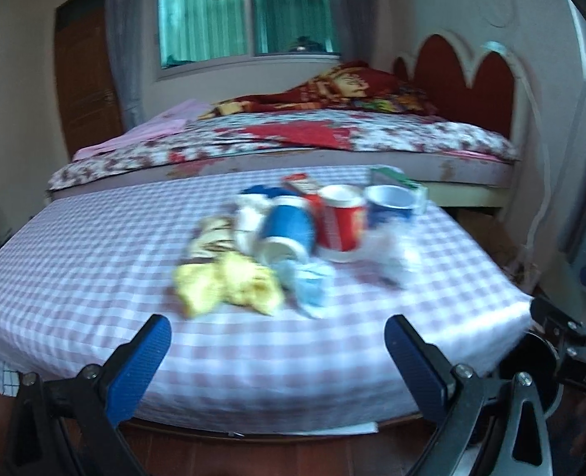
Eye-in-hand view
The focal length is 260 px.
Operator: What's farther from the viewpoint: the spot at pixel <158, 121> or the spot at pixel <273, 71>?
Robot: The spot at pixel <273, 71>
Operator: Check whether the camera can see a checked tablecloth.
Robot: Yes
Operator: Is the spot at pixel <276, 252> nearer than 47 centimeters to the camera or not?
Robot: Yes
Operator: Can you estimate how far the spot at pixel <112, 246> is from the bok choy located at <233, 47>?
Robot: No bok choy in this image
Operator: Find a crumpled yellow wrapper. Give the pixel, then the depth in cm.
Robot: <225, 285>, 24.4 centimeters
